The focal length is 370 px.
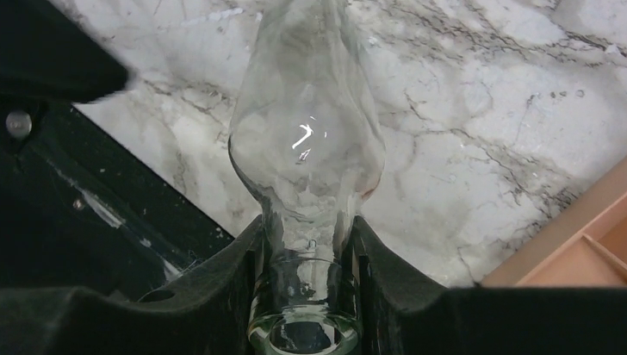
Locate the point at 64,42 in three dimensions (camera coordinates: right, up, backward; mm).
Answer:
(-46, 25, -70)

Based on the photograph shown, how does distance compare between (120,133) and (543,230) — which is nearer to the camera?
(543,230)

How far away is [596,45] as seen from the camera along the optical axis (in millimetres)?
269

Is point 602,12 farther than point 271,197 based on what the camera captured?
Yes

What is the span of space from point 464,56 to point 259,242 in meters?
0.25

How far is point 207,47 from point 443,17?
20.4cm

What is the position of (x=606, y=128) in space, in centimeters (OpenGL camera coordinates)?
(22.4, 3.7, -27.4)

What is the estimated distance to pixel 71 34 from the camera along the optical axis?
0.07 metres

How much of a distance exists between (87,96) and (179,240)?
316 mm

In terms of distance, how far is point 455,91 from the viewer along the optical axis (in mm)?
295

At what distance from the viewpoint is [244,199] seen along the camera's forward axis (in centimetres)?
34.9

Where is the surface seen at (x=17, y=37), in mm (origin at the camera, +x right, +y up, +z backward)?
(-52, 25, -67)

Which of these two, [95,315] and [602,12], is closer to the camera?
[95,315]

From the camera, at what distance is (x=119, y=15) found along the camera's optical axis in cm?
35.4

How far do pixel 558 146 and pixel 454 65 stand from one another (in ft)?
0.34

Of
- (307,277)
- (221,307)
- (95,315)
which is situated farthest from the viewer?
(307,277)

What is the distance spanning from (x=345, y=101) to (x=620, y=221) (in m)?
0.26

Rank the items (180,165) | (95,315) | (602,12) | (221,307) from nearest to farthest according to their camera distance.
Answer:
(95,315), (221,307), (602,12), (180,165)

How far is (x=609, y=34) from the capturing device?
26.6cm

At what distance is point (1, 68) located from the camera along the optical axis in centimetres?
6.3

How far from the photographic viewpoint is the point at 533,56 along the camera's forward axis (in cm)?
27.9

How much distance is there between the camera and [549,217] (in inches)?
11.45

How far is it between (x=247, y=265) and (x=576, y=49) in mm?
302
